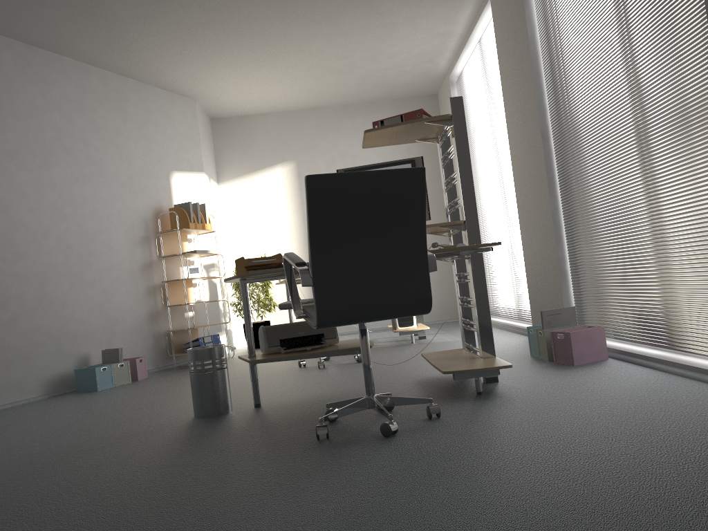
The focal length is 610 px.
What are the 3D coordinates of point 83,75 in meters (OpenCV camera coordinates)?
(-2.54, -1.78, 5.74)

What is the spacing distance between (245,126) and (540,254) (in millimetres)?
4664

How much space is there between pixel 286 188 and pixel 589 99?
15.9ft

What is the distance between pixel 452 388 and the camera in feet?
10.8

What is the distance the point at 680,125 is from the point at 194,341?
4.90m

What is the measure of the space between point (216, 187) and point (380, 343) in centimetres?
318

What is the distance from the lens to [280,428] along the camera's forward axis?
9.20ft

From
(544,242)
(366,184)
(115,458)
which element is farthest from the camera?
(544,242)

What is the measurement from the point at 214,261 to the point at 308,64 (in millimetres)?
2475

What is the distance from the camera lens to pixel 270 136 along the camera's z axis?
26.3 ft

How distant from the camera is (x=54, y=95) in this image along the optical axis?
5.42 meters

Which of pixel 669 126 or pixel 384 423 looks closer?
pixel 384 423

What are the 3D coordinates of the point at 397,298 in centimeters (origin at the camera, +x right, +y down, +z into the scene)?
(17, 13, 247)

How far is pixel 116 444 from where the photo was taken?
9.47 ft

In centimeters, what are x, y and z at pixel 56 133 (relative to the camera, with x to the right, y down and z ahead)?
(-262, -116, 539)

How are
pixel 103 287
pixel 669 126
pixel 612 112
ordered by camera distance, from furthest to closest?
pixel 103 287 > pixel 612 112 > pixel 669 126

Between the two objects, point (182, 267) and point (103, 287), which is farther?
point (182, 267)

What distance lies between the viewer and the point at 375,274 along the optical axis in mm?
2453

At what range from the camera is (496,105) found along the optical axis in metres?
5.75

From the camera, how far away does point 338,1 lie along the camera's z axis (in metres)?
5.15

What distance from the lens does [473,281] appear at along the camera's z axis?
331cm

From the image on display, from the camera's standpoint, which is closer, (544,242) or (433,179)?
(544,242)

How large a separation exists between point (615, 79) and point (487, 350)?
1.66m
